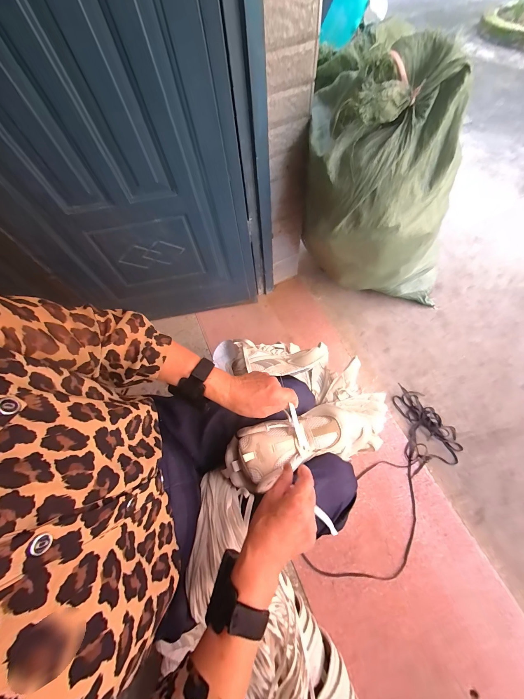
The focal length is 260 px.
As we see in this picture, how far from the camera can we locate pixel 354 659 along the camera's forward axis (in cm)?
64.1

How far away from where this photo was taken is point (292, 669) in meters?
0.53

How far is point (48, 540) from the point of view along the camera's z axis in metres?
0.17

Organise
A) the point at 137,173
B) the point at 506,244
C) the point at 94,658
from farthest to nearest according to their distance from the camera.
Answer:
1. the point at 506,244
2. the point at 137,173
3. the point at 94,658

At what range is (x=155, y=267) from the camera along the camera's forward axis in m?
0.85

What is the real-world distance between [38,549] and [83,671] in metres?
0.08

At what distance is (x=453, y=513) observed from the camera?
0.76 meters

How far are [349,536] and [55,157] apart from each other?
1223mm

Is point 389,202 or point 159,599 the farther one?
point 389,202

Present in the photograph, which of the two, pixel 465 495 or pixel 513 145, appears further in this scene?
pixel 513 145

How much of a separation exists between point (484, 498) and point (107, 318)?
43.07 inches

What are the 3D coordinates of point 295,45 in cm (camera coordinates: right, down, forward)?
(6.5, -59.3, 50.0)

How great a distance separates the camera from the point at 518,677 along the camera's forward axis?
61.1cm

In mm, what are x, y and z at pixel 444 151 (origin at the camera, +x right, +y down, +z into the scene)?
(393, -426, 550)

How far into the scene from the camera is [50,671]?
0.15 metres

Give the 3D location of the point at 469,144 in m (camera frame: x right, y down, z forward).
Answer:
(1.281, -1.266, 1.579)

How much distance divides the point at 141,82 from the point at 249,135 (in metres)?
0.35

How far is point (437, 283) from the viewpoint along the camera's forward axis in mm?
1149

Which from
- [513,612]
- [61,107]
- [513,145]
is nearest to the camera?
[61,107]

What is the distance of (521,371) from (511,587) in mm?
691

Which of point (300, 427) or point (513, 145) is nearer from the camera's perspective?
point (300, 427)

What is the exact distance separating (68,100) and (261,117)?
404 millimetres

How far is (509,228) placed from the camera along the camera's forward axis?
1.31 meters
